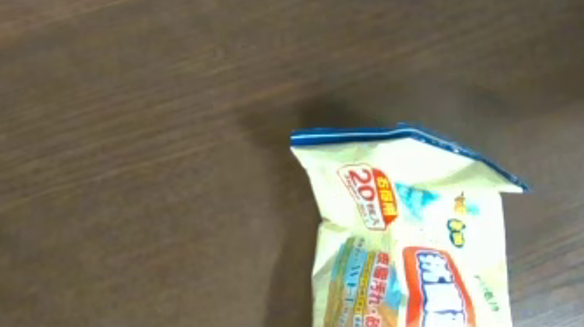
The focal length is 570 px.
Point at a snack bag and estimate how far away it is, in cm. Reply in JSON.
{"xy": [413, 324], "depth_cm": 29.3}
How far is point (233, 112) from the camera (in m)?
0.36
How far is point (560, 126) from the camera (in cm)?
37.0
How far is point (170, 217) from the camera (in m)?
0.35
